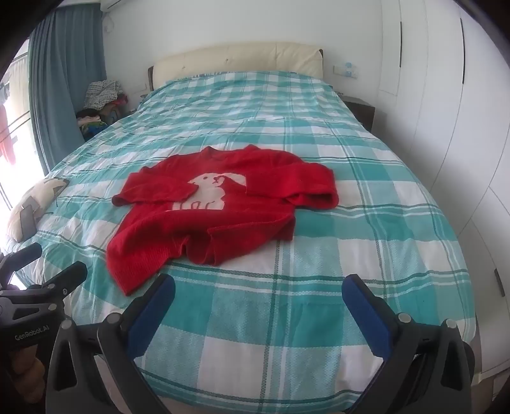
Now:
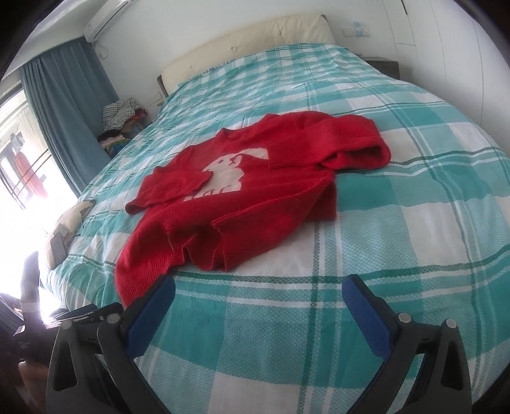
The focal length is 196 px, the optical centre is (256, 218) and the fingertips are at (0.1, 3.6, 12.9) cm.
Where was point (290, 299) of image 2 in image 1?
[258, 287]
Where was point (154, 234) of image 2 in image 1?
[152, 231]
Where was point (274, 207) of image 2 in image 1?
[253, 228]
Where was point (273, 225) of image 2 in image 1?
[250, 239]
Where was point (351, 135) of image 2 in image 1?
[312, 181]
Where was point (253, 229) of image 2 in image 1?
[237, 239]
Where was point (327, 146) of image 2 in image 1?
[292, 187]
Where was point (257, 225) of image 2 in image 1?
[239, 237]
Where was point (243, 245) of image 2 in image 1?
[228, 249]
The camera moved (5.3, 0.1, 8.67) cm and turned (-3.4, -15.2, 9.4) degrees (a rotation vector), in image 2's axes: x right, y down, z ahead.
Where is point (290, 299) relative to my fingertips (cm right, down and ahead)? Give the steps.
Same point in image 1: (258, 287)
Lens distortion: small
With the camera's turn undone = (258, 287) rotated by (3.4, 15.2, -9.4) degrees = (321, 271)
Shift in x = 321 − 290 = 31 px
Pixels from centre = 321 − 256 = 65 px
Depth = (focal length × move right − pixels from centre × move ahead) ÷ shift = (196 × 5.3 − 65 × 8.67) ÷ 31 = (1038.8 − 563.55) ÷ 31 = 475.25 ÷ 31 = 15.3 cm
Right of the camera ≈ 2.8 cm
Down from the camera ≈ 6.8 cm
From the fingertips = (right, down, depth) − fingertips = (2.8, 6.8, 15.3) − (0.1, 3.6, 12.9) = (2.7, 3.2, 2.4) cm
If I closed now, would that point be between the fingertips? no
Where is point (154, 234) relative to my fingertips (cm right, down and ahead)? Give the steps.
Same point in image 1: (152, 231)
Lens distortion: significant, but it mostly cancels in the depth
With the camera's turn undone = (152, 231) rotated by (3.4, 15.2, -9.4) degrees = (214, 230)
Shift in x = 214 − 154 = 60 px
Pixels from centre = 214 − 256 = -42 px
Depth = (focal length × move right − pixels from centre × move ahead) ÷ shift = (196 × 5.3 − (-42) × 8.67) ÷ 60 = (1038.8 − (-364.14)) ÷ 60 = 1402.94 ÷ 60 = 23.4 cm
Right of the camera ≈ -13.6 cm
Down from the camera ≈ 2.1 cm
From the fingertips = (right, down, depth) − fingertips = (-13.6, 2.1, 23.4) − (0.1, 3.6, 12.9) = (-13.7, -1.5, 10.5) cm
If I closed now, would that point be between the fingertips? no
